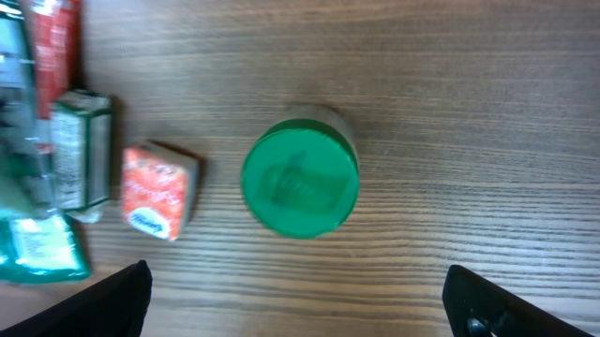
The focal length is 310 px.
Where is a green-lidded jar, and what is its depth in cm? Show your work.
Pixel: (301, 173)
Edges: (264, 133), (347, 216)
Size in the image = sqrt((347 - 264)**2 + (216 - 133)**2) = 117 px
Real size ~ 6.3 cm
Depth = focal length * real size / size in the image = 310 * 6.3 / 117 = 16.7 cm
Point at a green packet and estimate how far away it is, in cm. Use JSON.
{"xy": [42, 258], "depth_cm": 31.3}
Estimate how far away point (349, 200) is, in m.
0.164
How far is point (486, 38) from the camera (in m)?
0.201
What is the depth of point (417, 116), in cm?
22.4
